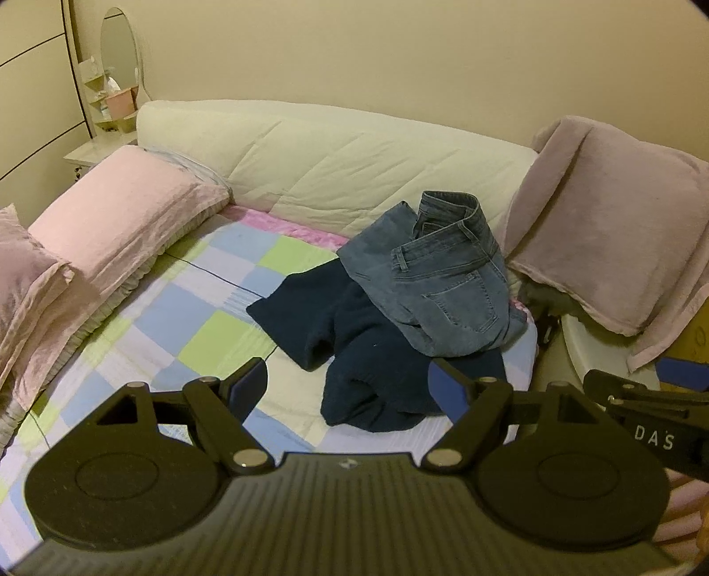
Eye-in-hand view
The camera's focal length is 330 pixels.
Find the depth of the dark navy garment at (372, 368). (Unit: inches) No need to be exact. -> About 19in.
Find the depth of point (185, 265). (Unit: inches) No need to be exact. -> About 30in.
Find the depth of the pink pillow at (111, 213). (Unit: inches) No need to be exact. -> About 25in.
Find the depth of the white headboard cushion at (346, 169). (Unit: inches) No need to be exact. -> About 28in.
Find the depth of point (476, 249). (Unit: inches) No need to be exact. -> About 23in.
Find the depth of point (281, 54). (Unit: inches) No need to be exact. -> About 31in.
